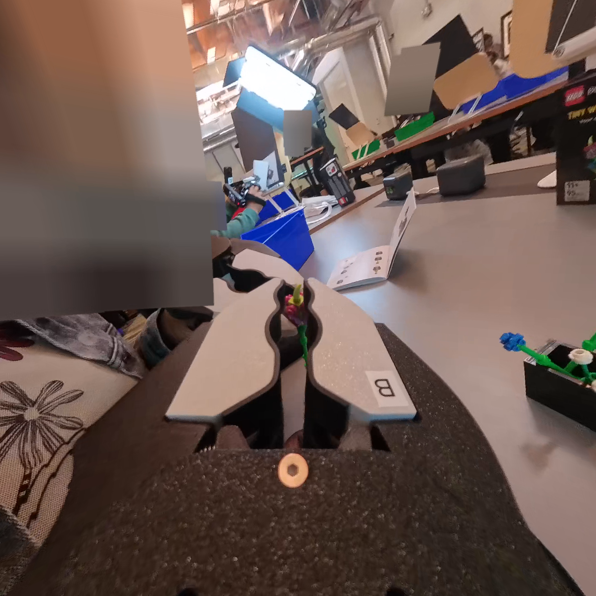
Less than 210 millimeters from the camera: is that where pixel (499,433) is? Yes.
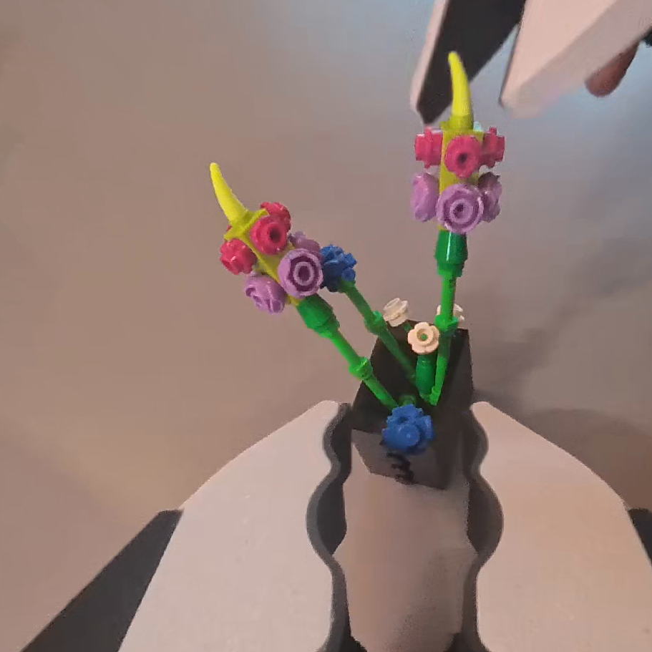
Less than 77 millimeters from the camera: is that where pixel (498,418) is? No.
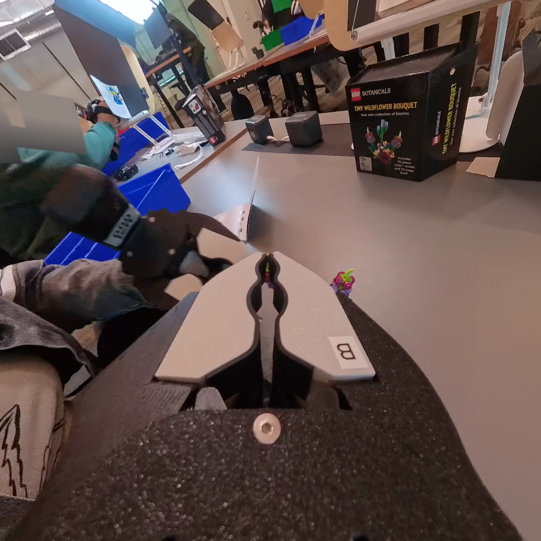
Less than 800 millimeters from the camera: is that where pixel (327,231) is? Yes.
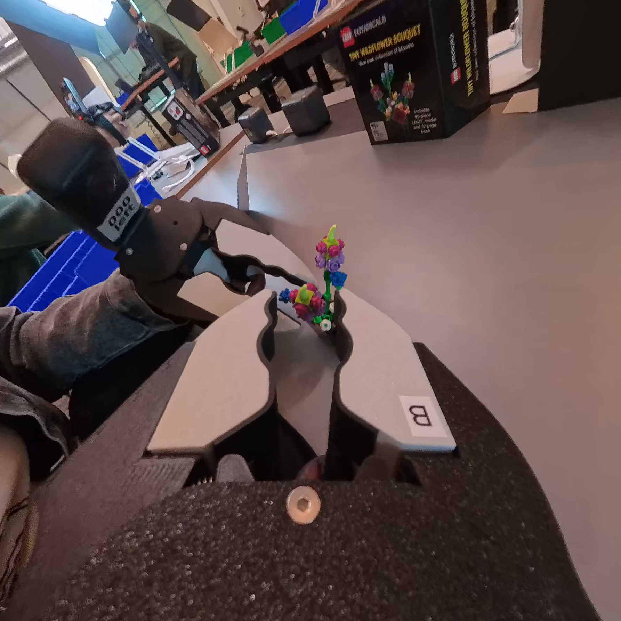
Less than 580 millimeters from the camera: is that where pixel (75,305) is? Yes.
